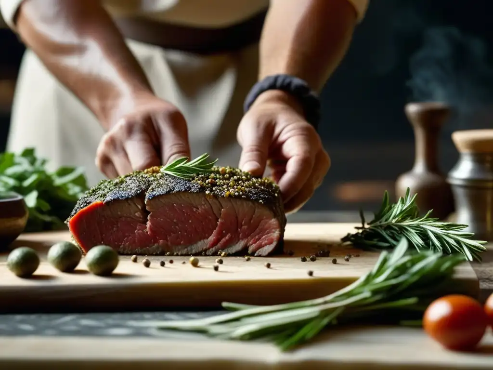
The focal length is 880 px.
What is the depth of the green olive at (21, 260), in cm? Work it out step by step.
Endpoints: (6, 262), (39, 262)
True span ~ 2.3 cm
Apparent span = 39 - 6 = 33 px
Depth = focal length * true span / apparent span = 880 * 2.3 / 33 = 61.3 cm
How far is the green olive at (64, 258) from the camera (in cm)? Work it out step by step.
Endpoints: (47, 256), (81, 256)
True span ~ 2.4 cm
Apparent span = 81 - 47 = 34 px
Depth = focal length * true span / apparent span = 880 * 2.4 / 34 = 62.1 cm
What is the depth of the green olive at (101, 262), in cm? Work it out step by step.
Endpoints: (84, 260), (119, 260)
True span ~ 2.3 cm
Apparent span = 119 - 84 = 35 px
Depth = focal length * true span / apparent span = 880 * 2.3 / 35 = 57.8 cm
